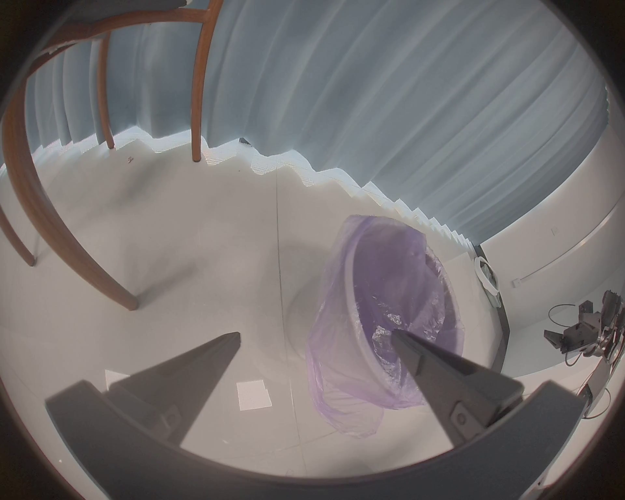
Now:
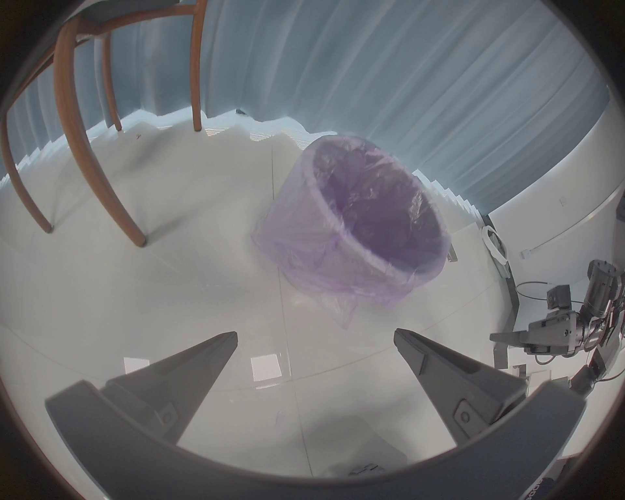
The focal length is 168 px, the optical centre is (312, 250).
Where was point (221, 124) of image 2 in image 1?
[222, 154]
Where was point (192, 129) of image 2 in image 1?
[191, 158]
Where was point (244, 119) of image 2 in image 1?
[247, 149]
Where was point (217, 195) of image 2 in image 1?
[217, 248]
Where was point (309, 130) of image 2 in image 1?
[315, 167]
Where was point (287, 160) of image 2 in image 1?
[292, 203]
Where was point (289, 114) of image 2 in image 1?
[296, 148]
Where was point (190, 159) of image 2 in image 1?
[186, 198]
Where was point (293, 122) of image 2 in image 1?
[299, 156]
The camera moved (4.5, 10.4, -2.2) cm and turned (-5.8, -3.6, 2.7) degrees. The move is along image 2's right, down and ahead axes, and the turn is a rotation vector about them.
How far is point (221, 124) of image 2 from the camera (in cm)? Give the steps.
Same point in image 1: (222, 154)
Lens distortion: too large to triangulate
Depth ≈ 47.0 cm
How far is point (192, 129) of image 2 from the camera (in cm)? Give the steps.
Same point in image 1: (191, 158)
Lens distortion: too large to triangulate
Depth ≈ 41.8 cm
